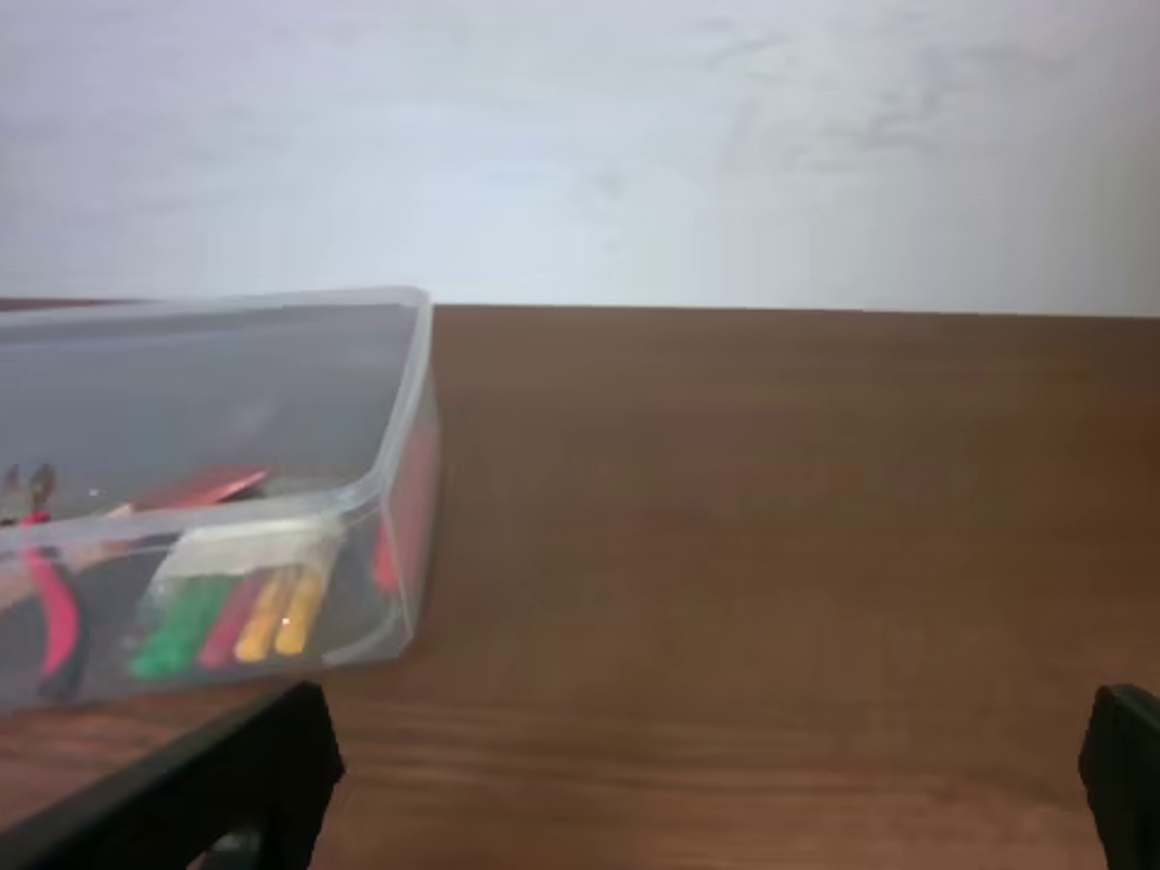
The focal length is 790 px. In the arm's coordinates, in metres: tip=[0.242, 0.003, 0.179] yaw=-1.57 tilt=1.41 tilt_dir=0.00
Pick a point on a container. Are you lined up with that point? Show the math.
Container: pixel (189, 443)
Spot straight below the gripper: below the picture
Offset right in the picture ≈ -0.287 m
Offset up in the picture ≈ 0.297 m
Picture right, in the arm's axes = (cos(yaw), sin(yaw)) = (cos(-1.57), sin(-1.57)) = (0.001, -1.000)
Picture up, in the arm's axes = (-sin(yaw), cos(yaw)) = (1.000, 0.001)
Move = offset right × picture right + offset up × picture up = -0.287 × (0.001, -1.000) + 0.297 × (1.000, 0.001) = (0.297, 0.287) m
New position = tip + move = (0.242, 0.003) + (0.297, 0.287) = (0.539, 0.290) m
Distance to move = √(0.297² + 0.287²) = 0.413 m
Lined up (within 0.02 m)? 0.413 ≥ 0.02, so no
